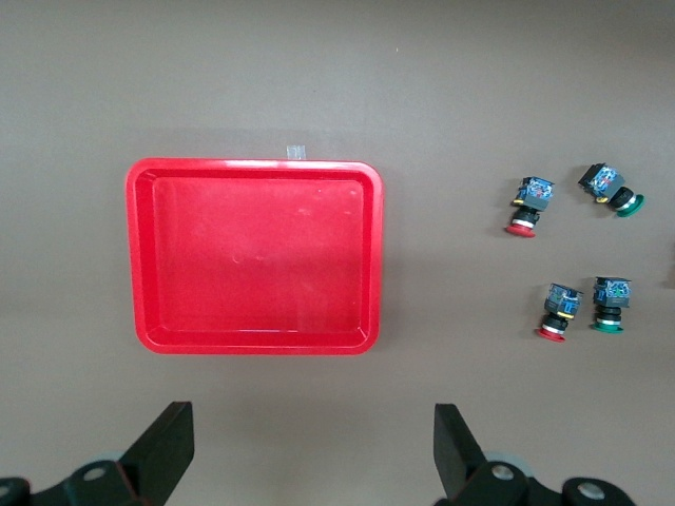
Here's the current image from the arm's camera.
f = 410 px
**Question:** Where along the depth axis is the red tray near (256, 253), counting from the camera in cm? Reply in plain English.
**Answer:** Depth: 56.6 cm.

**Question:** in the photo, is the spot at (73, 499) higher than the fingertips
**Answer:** No.

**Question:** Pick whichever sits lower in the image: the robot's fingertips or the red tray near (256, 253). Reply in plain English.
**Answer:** The robot's fingertips are lower in the image.

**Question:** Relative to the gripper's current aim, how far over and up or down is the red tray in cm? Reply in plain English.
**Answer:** Approximately 10.6 cm left and 3.2 cm up.

